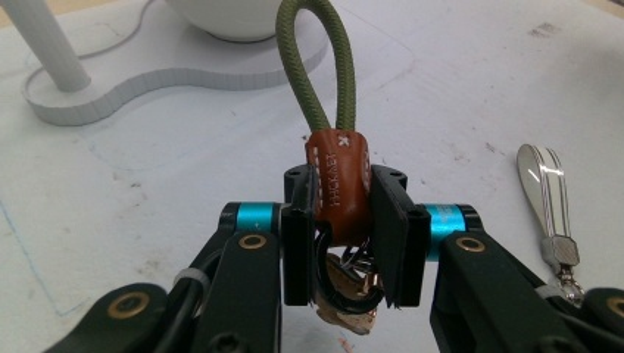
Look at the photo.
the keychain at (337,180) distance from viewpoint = 3.9 in
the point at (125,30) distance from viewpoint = 11.1 in
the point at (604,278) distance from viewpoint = 7.6 in
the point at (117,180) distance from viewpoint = 7.7 in
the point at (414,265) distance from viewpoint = 3.0 in
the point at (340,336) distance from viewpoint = 6.2 in
